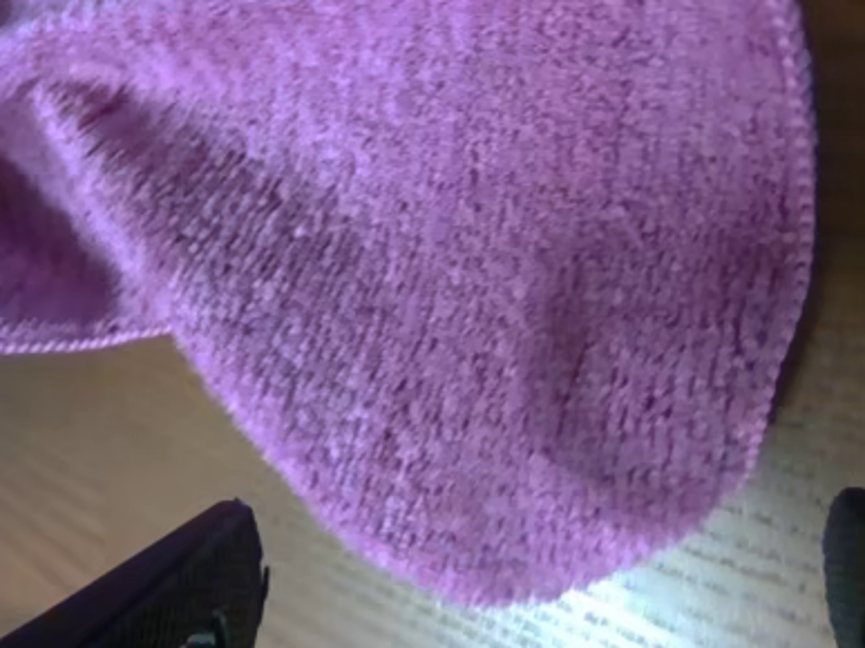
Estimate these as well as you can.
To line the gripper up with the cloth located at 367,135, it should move 0.033 meters left and 0.038 meters up.
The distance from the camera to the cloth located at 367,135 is 0.149 meters.
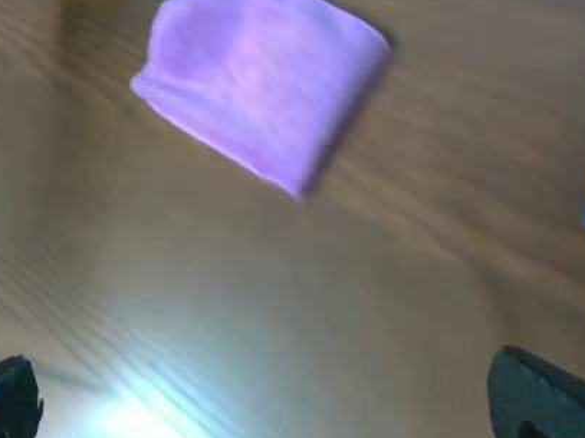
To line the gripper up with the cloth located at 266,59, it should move 0.008 meters right and 0.037 meters up.
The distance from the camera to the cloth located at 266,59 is 0.316 meters.
